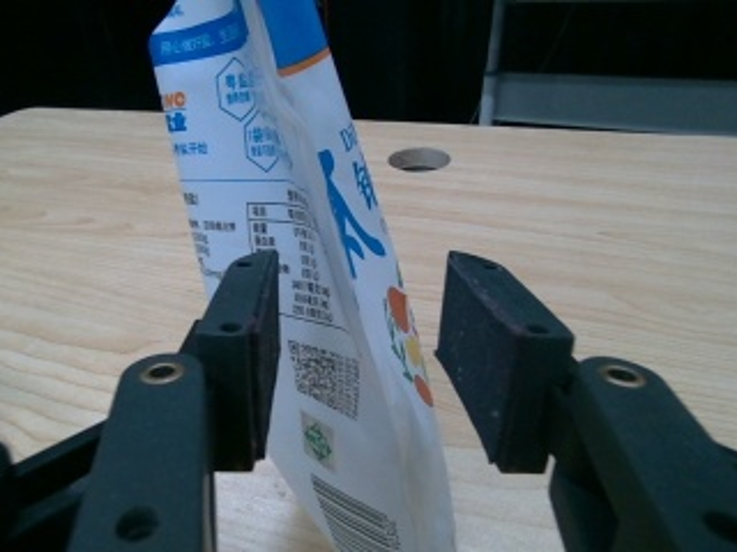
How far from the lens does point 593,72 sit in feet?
4.667

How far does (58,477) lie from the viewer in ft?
0.206

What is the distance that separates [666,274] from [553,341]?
230mm

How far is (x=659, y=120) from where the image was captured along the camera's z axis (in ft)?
4.689

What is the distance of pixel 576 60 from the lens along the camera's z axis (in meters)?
1.422

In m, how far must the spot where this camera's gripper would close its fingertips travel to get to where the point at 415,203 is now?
0.242

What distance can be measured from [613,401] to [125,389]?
0.207ft

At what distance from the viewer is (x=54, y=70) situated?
1.205m

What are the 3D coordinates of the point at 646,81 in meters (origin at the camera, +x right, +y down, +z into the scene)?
(0.729, -0.515, 1.389)

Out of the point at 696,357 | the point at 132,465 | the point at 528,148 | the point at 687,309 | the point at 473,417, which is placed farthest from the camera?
the point at 528,148

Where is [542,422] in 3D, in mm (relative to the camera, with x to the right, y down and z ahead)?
(26, 22, 79)

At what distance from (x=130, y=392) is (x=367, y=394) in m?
0.061

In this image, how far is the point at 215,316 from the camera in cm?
7.6

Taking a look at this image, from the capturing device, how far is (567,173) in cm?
37.0

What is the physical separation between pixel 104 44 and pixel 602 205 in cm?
144.1

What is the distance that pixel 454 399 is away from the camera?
0.682ft

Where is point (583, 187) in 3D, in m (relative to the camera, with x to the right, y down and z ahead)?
(0.144, -0.060, 0.351)

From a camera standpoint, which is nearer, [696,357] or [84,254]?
[696,357]

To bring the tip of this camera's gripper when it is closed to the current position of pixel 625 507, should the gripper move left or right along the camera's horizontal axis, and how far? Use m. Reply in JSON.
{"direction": "right", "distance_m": 0.029}

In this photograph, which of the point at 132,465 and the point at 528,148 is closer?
the point at 132,465

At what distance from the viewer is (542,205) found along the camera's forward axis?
1.097 feet

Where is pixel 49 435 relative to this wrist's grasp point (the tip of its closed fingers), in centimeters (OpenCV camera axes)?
(-13.0, 6.0, 8.2)

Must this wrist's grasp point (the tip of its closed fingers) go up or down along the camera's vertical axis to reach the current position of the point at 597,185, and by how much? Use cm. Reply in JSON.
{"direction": "up", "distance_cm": 6.8}

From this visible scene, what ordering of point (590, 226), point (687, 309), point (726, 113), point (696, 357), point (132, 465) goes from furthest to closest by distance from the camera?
point (726, 113) → point (590, 226) → point (687, 309) → point (696, 357) → point (132, 465)

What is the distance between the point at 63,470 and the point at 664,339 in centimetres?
23.9

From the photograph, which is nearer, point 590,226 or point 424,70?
point 590,226

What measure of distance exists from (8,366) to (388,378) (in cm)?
21.6
